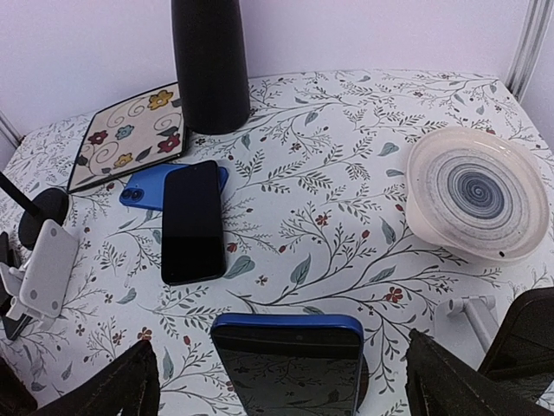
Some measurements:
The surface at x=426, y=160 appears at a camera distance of 0.312 metres.
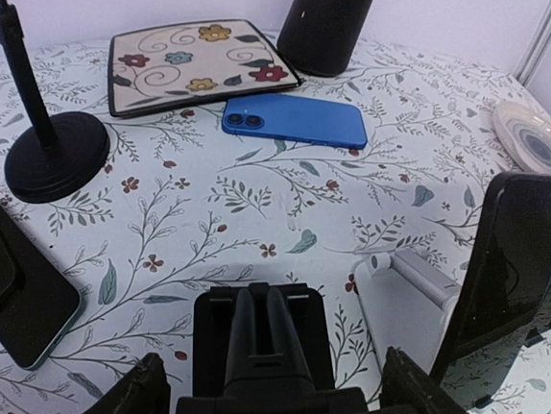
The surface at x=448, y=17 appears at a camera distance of 0.476 metres.
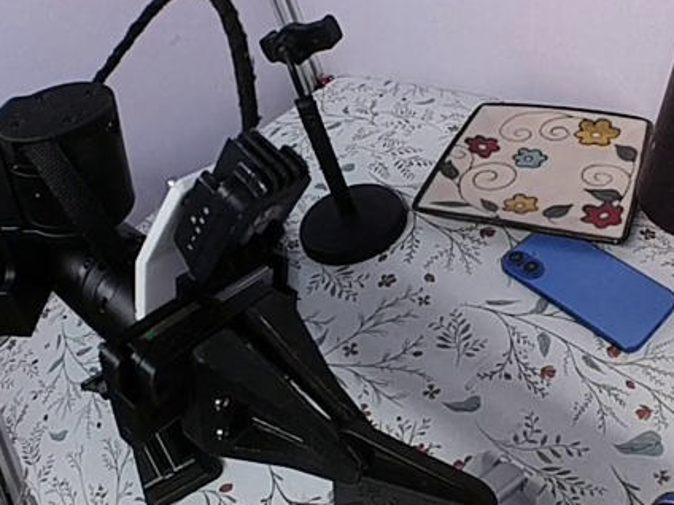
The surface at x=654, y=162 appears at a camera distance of 0.398 metres.
